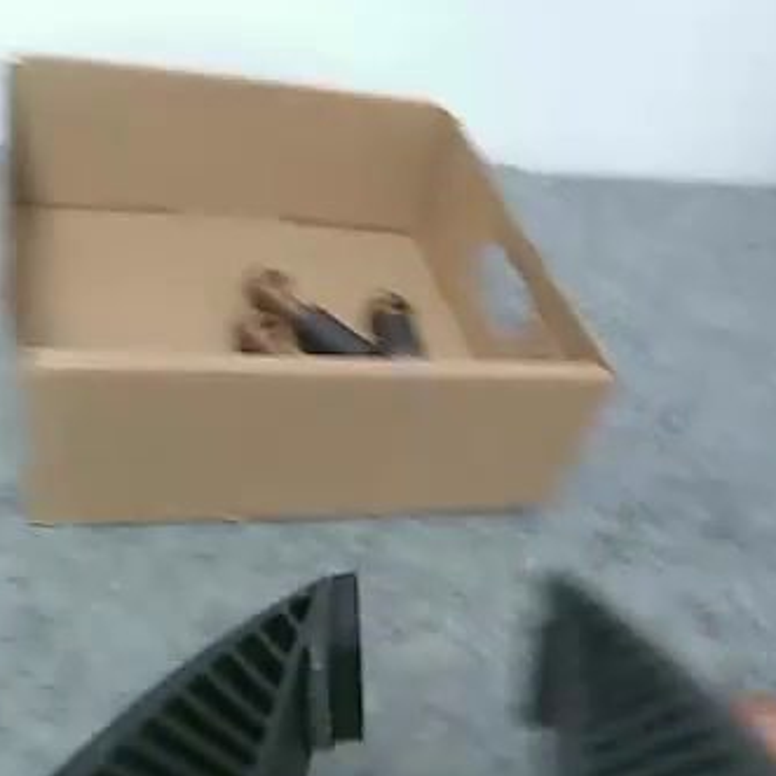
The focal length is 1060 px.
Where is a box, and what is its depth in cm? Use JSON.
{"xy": [160, 186], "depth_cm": 46.3}
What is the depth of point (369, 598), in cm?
34.6
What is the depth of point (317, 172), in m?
0.482
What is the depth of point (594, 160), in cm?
62.8
